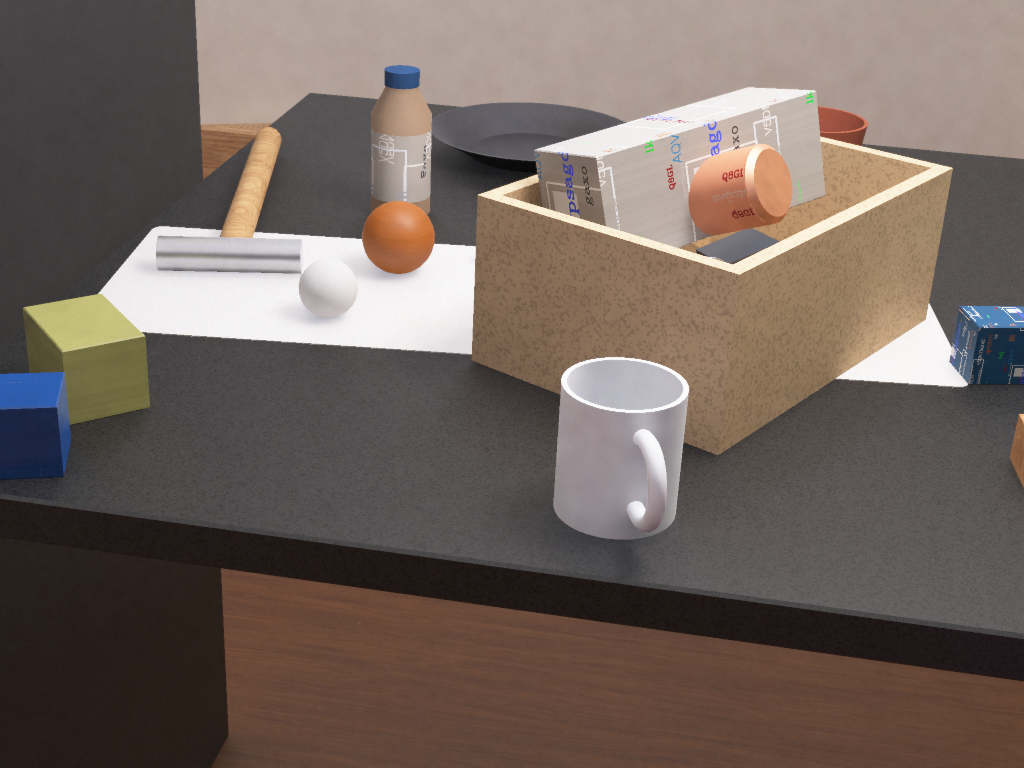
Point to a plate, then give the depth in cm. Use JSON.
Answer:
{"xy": [515, 130], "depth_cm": 154.0}

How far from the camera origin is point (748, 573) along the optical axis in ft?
2.647

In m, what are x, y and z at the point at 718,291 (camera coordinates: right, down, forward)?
(0.123, -0.055, 0.888)

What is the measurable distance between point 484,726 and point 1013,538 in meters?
1.378

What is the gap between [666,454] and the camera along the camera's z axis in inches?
32.25

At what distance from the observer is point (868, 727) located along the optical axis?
2168 millimetres

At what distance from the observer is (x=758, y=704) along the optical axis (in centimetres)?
220.5

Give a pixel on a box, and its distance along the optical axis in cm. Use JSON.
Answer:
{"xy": [89, 355], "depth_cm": 91.3}

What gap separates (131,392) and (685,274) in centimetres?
35.3

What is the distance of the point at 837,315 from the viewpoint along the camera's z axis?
1006mm

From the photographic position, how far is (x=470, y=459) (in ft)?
2.981

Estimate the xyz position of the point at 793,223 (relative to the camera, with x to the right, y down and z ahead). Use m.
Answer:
(0.221, -0.126, 1.174)

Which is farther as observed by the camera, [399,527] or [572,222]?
[572,222]

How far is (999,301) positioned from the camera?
3.884ft

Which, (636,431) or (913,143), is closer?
(636,431)

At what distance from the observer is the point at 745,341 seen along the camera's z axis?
908 millimetres

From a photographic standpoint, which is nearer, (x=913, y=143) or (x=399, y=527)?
(x=399, y=527)

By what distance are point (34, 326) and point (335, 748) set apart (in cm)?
125.3

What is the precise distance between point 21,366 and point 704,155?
1.562 ft
